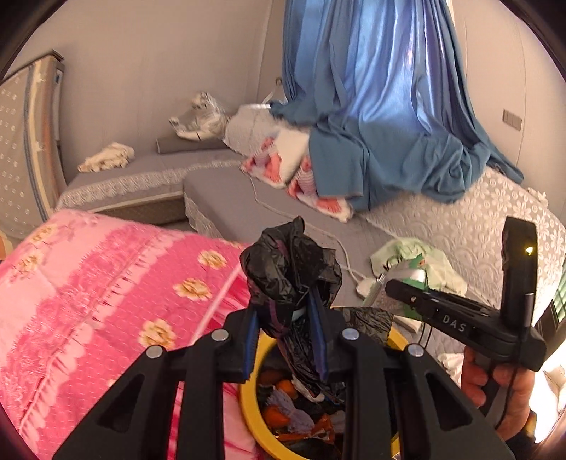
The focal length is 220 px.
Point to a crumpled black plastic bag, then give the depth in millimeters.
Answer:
(290, 269), 103 millimeters

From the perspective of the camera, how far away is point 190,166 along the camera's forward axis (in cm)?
137.6

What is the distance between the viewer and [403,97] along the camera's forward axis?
868mm

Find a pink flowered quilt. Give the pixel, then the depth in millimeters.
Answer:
(106, 290), 258 millimeters

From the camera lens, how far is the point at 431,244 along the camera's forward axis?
2.519 ft

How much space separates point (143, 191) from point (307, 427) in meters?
1.45

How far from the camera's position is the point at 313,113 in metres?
1.17

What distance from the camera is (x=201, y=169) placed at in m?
1.30

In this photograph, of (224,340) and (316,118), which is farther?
(316,118)

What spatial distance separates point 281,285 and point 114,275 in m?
0.35

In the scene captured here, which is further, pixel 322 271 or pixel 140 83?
pixel 140 83

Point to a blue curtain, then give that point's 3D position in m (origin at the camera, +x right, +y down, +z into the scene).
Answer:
(382, 106), at (0.543, -0.736, 0.945)

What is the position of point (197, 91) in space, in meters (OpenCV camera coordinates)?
(-0.908, -1.564, 1.764)

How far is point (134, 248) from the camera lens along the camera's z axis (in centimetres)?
34.7

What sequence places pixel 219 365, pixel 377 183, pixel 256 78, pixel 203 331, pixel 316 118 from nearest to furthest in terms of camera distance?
pixel 219 365 → pixel 203 331 → pixel 377 183 → pixel 316 118 → pixel 256 78

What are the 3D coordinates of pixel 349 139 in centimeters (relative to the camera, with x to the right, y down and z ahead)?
(32.1, -49.4, 95.0)

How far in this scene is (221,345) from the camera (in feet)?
0.24

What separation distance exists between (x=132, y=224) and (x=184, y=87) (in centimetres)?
207.6

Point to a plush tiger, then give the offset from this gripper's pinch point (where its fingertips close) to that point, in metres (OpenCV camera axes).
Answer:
(202, 120), offset (-0.804, -1.210, 1.672)

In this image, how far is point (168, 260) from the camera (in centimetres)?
33.2

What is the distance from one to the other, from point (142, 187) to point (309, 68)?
149.2cm

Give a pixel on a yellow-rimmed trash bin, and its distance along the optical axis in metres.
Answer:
[249, 396], 0.209 metres
